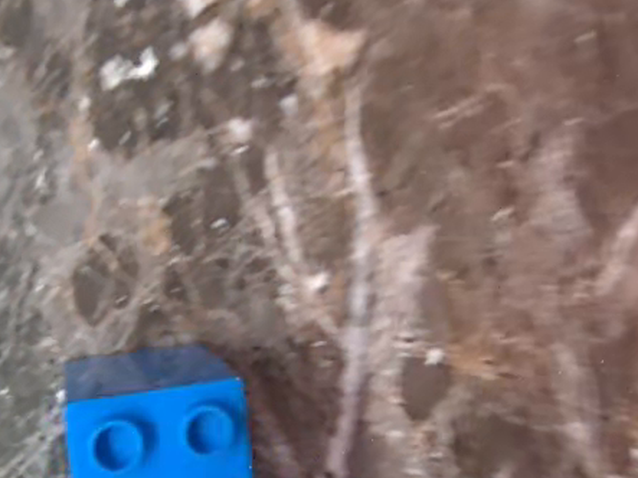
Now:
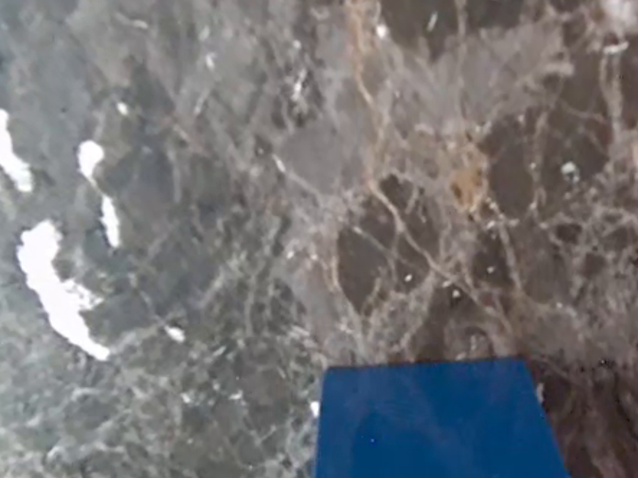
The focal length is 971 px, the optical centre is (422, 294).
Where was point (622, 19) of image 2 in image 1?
[241, 133]
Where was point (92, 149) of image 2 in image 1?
out of view
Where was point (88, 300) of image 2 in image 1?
out of view
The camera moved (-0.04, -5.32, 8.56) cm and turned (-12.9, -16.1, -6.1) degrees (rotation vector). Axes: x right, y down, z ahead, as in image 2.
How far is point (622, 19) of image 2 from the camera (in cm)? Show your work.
Same point in image 1: (241, 133)
Lens distortion: small, but non-square pixels can throw off triangulation
Depth by eye ~ 13.8 cm
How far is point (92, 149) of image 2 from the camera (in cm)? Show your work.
Same point in image 1: out of view, so can't triangulate
Depth by eye ~ 13.9 cm
